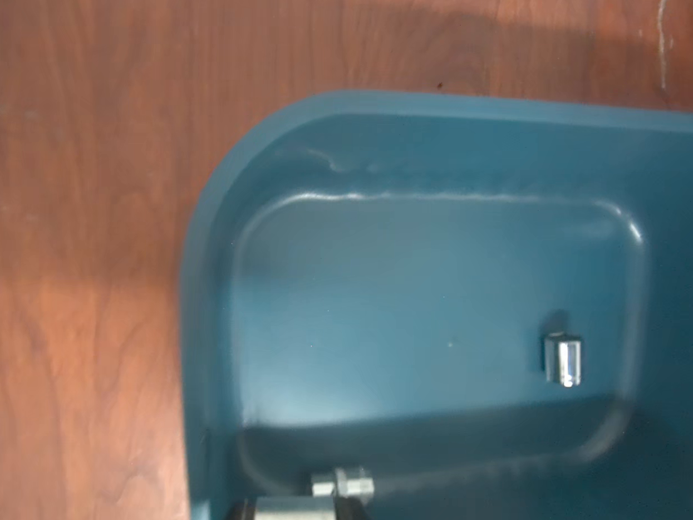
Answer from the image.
(1) Range to point column 53, row 75 (cm)? Digits only.
Solution: 13.5
(2) Please report the distance between the lens and point column 622, row 363. I need it in cm. Digits only.
Solution: 22.4
(3) What is the Euclidean distance between point column 622, row 363 and point column 53, row 75 (cm)? Digits only.
Solution: 30.2
(4) Which object lies further away from the lens, point column 322, row 449 or point column 39, row 307?
Solution: point column 322, row 449
(5) How far is point column 352, row 3 from where the picture was taken (cm)? Digits only.
Solution: 17.0
(6) Estimate the camera's range to point column 485, row 464. I need it in cm. Digits only.
Solution: 19.8
(7) is the camera less than 7.6 centimetres away from point column 379, row 201
Write 1 for yes and 0 for no.
Solution: 0
